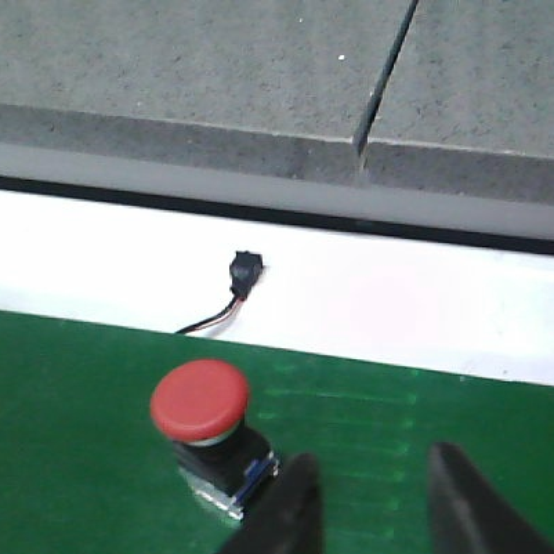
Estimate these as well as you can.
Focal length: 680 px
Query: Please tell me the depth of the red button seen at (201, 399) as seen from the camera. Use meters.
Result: Approx. 0.260 m
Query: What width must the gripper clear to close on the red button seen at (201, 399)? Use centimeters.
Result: Approx. 3.7 cm
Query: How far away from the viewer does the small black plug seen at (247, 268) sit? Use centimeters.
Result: Approx. 49.6 cm
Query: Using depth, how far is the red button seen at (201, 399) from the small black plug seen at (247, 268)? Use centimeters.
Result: Approx. 24.5 cm
